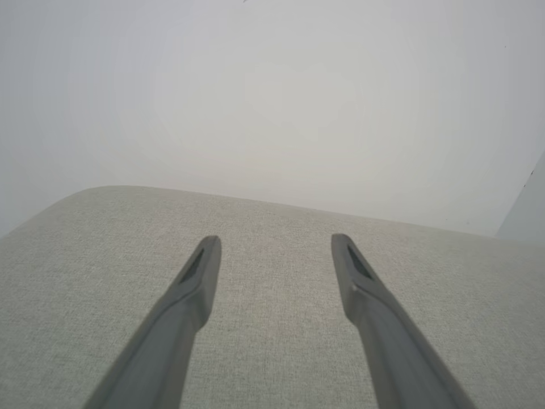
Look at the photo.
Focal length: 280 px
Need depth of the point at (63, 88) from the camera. 587 mm.
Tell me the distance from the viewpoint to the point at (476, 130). 619 mm.
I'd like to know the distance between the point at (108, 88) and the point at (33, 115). 199 mm.
